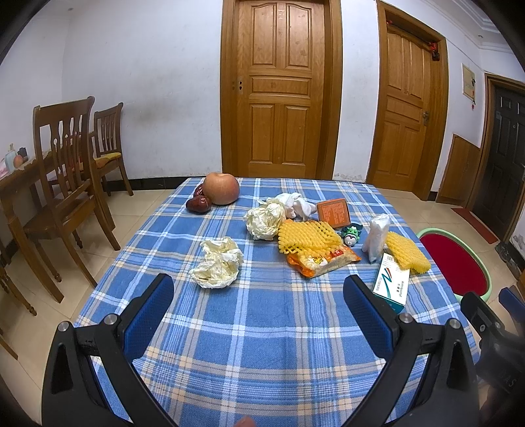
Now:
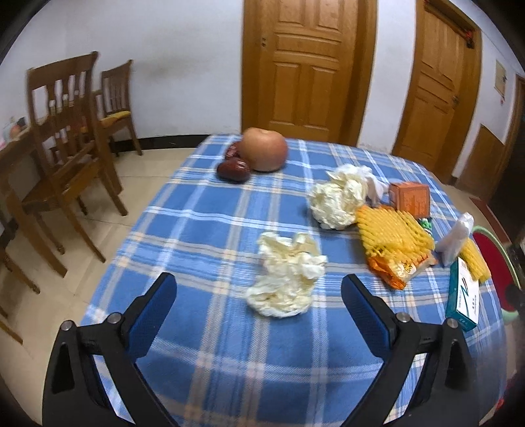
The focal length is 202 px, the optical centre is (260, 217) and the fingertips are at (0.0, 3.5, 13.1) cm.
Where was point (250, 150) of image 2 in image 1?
[209, 189]
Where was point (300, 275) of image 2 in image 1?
[222, 260]
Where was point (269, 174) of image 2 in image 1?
[225, 206]
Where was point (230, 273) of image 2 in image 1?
[188, 268]
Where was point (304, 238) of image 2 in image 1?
[227, 239]
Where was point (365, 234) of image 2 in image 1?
[280, 239]
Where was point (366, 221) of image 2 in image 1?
[282, 231]
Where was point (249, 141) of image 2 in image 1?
[207, 183]
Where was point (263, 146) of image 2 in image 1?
[217, 186]
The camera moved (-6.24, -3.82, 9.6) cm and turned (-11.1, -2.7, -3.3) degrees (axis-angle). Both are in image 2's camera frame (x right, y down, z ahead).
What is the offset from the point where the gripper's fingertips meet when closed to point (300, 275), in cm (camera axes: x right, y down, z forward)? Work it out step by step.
In image 1: (222, 260)
Lens distortion: small
Without the rotation = (222, 260) rotated by (11.1, 2.7, 3.3) degrees = (231, 218)
Shift in x = 231 - 300 = -69 px
Pixels from centre = 231 - 260 = -29 px
Depth = (focal length * move right - pixels from centre * move ahead) / shift = (202 * (-6.24) - (-29) * 9.6) / (-69) = (-1260.48 - (-278.4)) / (-69) = -982.08 / (-69) = 14.2 cm
Right of the camera ≈ 3.0 cm
Down from the camera ≈ 4.3 cm
Offset = (right, down, depth) - fingertips = (3.0, 4.3, 14.2) - (0.0, 3.5, 13.1) = (3.0, 0.8, 1.1) cm
Between the fingers? maybe
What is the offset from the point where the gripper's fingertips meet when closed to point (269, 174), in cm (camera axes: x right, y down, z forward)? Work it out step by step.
In image 1: (225, 206)
Lens distortion: small
Without the rotation = (225, 206) rotated by (11.1, 2.7, 3.3) degrees = (236, 164)
Shift in x = 236 - 269 = -33 px
Pixels from centre = 236 - 260 = -24 px
Depth = (focal length * move right - pixels from centre * move ahead) / shift = (202 * (-6.24) - (-24) * 9.6) / (-33) = (-1260.48 - (-230.4)) / (-33) = -1030.08 / (-33) = 31.2 cm
Right of the camera ≈ 1.4 cm
Down from the camera ≈ -6.8 cm
Offset = (right, down, depth) - fingertips = (1.4, -6.8, 31.2) - (0.0, 3.5, 13.1) = (1.4, -10.3, 18.1) cm
Between the fingers? no
